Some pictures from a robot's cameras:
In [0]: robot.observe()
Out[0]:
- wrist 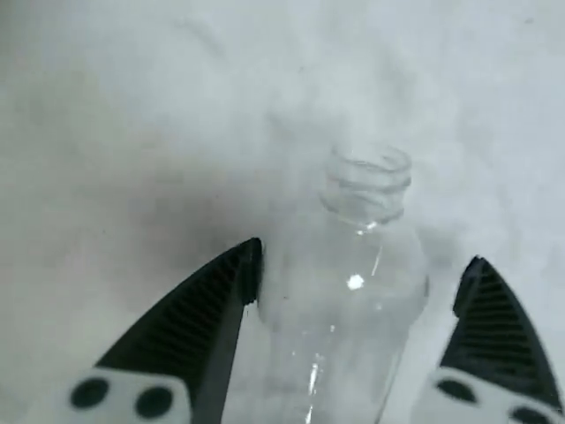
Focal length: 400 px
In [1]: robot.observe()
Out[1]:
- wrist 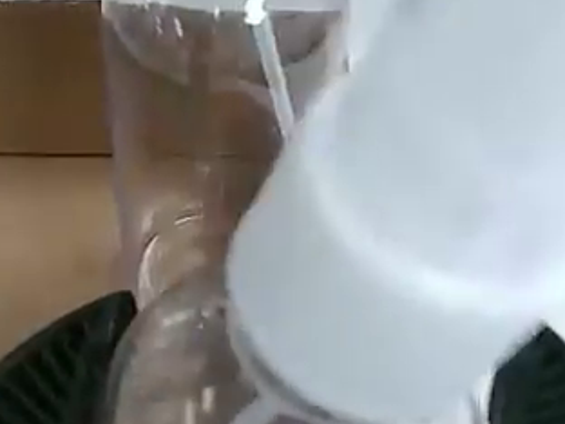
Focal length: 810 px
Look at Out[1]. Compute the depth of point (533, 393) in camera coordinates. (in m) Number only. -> 0.106
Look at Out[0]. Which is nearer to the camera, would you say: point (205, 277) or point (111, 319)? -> point (205, 277)
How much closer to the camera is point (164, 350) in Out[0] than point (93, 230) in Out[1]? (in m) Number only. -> 0.136
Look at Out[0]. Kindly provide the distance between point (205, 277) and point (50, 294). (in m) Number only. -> 0.068
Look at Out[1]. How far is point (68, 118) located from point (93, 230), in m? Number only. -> 0.032
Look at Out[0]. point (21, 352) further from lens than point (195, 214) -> Yep
